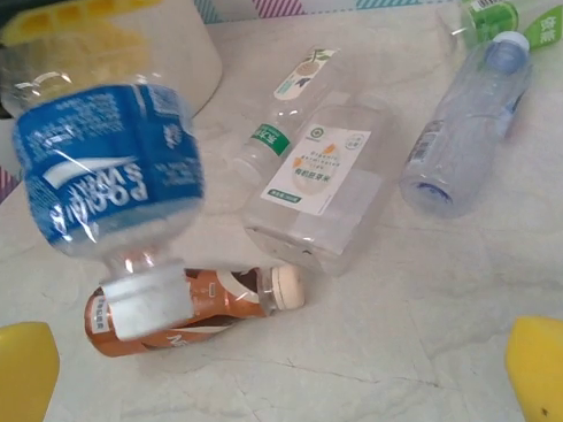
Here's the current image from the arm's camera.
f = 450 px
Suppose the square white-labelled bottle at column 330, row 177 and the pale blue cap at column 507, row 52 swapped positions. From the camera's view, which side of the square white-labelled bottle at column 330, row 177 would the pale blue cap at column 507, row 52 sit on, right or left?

left

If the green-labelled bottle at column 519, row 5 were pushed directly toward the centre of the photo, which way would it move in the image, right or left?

left

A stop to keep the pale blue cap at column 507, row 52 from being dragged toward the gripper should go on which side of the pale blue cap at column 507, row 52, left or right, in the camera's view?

left

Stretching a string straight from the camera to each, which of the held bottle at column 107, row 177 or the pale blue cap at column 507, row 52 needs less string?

the held bottle

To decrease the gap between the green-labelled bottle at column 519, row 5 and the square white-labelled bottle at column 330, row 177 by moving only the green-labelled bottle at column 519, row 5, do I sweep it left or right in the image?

left

